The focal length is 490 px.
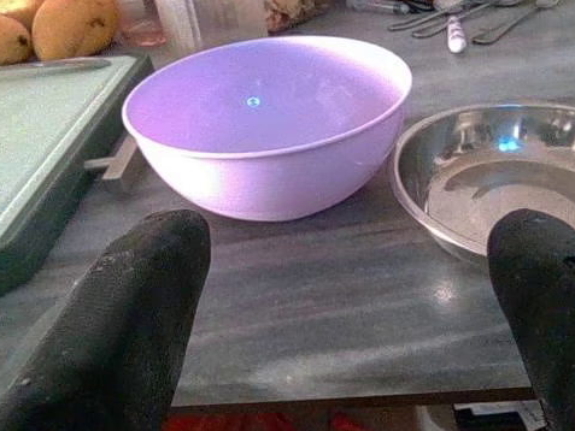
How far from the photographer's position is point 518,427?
0.639 metres

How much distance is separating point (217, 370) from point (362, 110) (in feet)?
0.505

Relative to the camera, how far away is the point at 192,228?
0.095 meters

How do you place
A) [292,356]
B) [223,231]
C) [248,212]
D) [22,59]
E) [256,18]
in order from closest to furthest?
[292,356] → [248,212] → [223,231] → [256,18] → [22,59]

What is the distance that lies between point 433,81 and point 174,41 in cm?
21.6

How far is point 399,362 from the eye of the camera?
18.0 cm

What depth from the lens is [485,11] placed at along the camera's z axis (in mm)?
497

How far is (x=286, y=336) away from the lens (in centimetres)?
19.7

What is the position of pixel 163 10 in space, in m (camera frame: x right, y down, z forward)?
(-0.100, -0.167, 0.402)

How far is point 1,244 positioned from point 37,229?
2.3 centimetres

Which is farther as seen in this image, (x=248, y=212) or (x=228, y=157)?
(x=248, y=212)

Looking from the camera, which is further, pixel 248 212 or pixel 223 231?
pixel 223 231

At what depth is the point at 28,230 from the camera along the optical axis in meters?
0.247

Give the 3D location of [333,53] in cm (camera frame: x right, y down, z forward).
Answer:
(2.7, -9.5, 28.4)

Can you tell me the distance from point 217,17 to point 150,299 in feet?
1.209

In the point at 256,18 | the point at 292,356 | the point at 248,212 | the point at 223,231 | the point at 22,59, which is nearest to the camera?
the point at 292,356

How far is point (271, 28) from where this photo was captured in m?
0.497

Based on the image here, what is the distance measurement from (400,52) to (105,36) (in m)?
0.301

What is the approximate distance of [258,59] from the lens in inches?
11.75

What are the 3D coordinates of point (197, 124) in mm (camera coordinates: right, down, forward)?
(-50, -51, 279)

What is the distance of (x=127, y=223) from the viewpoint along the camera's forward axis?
27.2 centimetres

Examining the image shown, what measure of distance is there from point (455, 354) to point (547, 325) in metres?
0.114

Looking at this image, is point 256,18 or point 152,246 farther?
point 256,18
